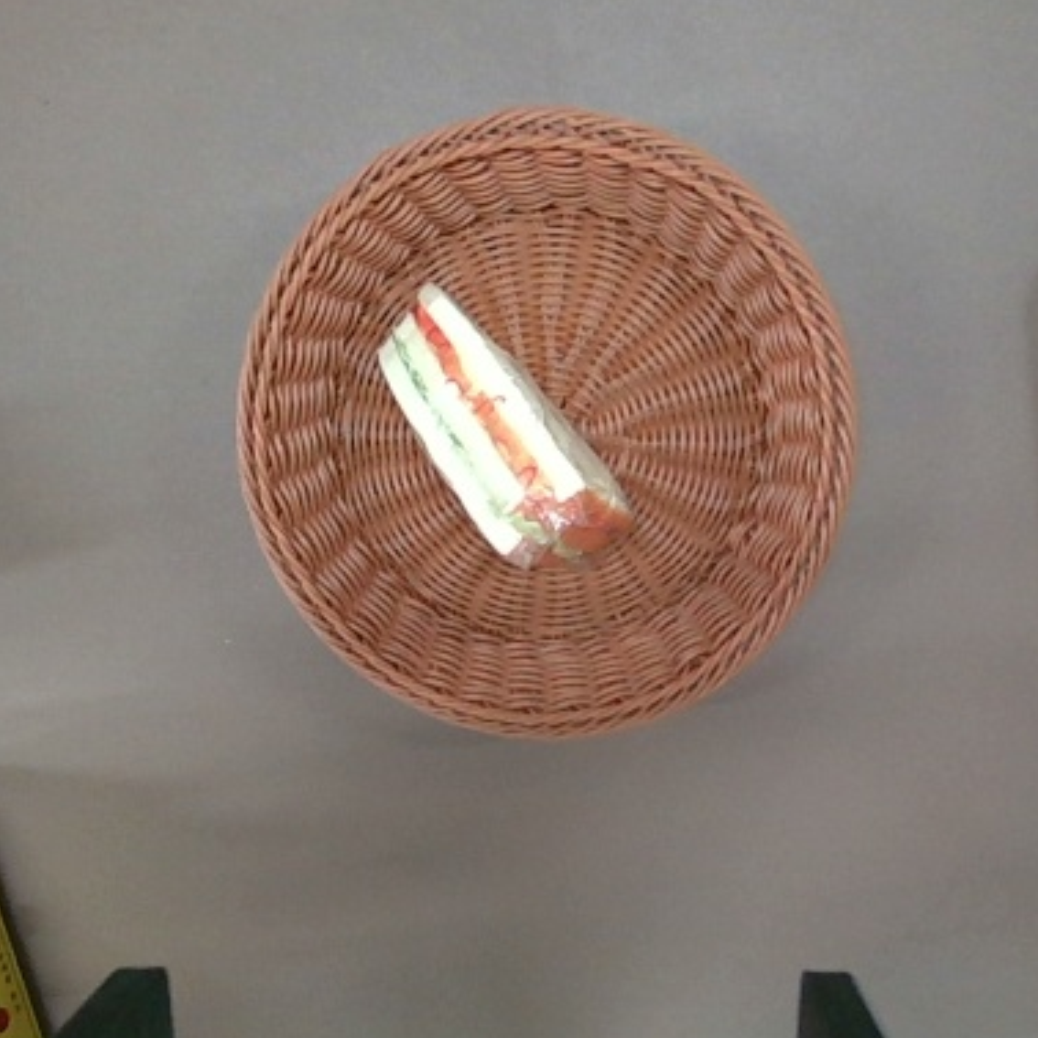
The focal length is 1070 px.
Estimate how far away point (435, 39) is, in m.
0.508
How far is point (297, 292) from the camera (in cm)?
48.8
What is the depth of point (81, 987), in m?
0.652
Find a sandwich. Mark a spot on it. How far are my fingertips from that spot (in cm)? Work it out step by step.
Where the fingertips would meet: at (494, 987), depth: about 16.3 cm
Sandwich: at (501, 437), depth: about 45.6 cm
Forward = object depth - fingertip depth = 45.6 - 16.3 = 29.3 cm
Right of the fingertips: about -1.9 cm
Down from the fingertips: about -14.1 cm
Straight-line distance = sqrt(forward^2 + right^2 + down^2) = sqrt(29.3^2 + (-1.9)^2 + (-14.1)^2) = 32.6 cm
